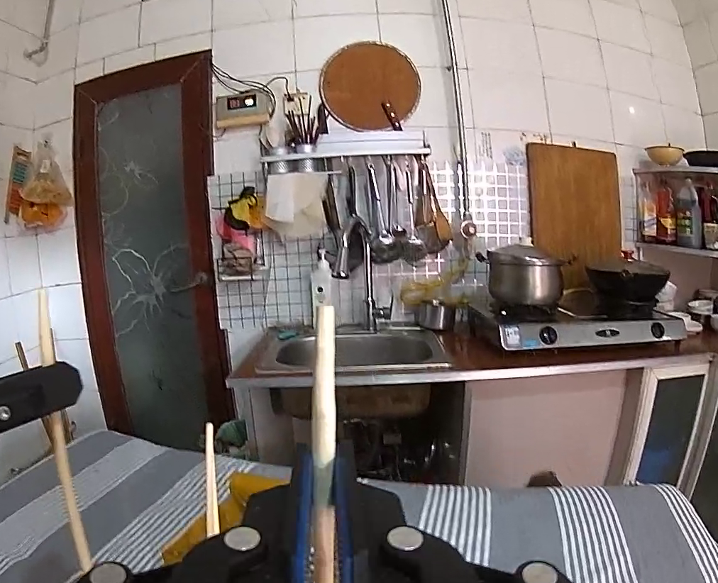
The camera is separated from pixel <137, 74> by 1.482 m.
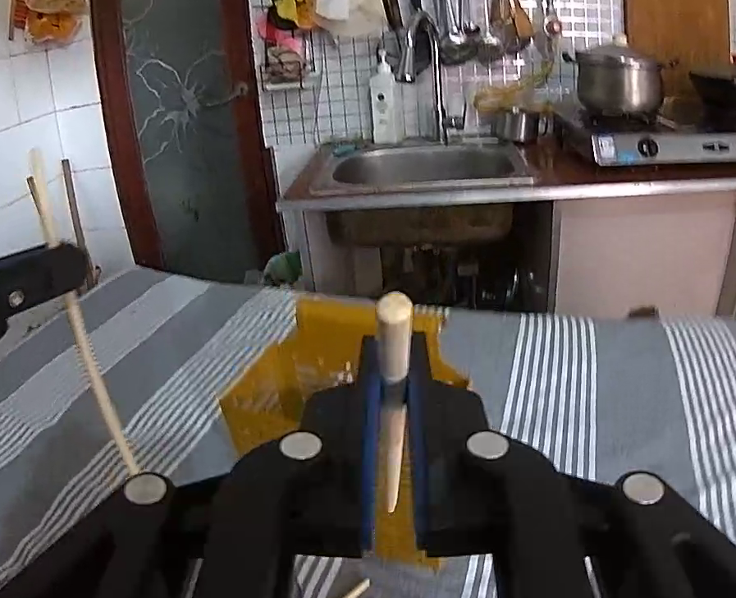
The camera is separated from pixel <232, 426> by 0.331 m.
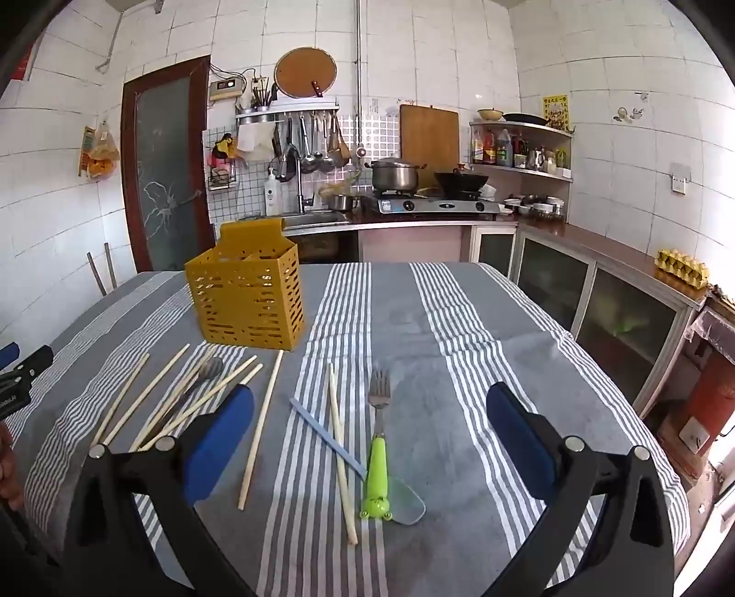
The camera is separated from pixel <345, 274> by 0.606 m.
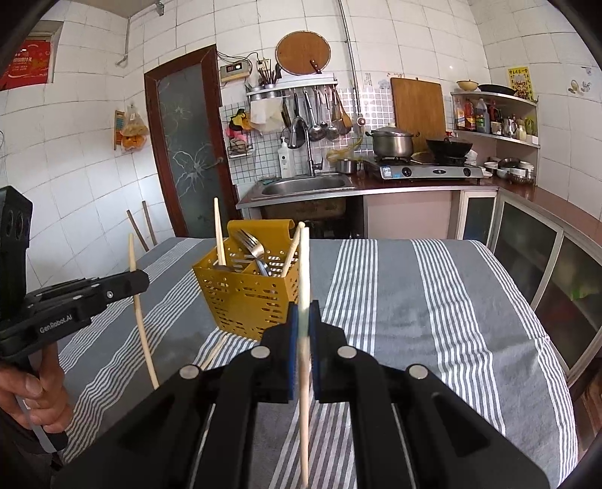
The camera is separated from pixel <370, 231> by 1.160 m.
